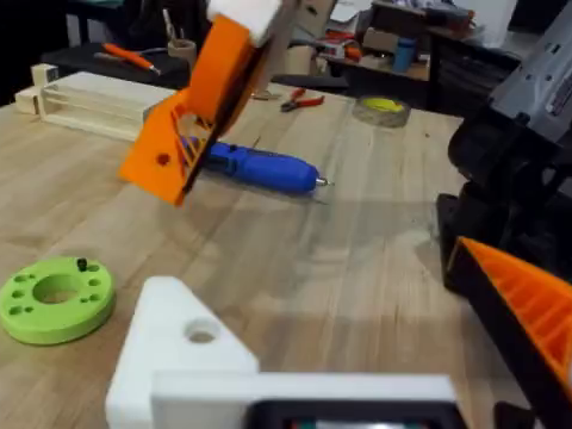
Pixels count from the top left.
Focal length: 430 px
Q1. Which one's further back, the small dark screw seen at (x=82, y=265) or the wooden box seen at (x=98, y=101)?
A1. the wooden box

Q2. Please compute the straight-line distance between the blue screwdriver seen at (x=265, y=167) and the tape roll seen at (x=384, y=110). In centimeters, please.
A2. 37.4 centimeters

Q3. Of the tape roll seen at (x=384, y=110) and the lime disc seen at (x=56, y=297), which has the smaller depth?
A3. the lime disc

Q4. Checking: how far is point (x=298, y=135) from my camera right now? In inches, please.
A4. 29.3 inches

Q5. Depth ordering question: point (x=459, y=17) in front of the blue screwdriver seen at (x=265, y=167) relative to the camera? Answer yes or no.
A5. no

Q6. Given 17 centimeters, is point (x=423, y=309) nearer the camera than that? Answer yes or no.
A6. no

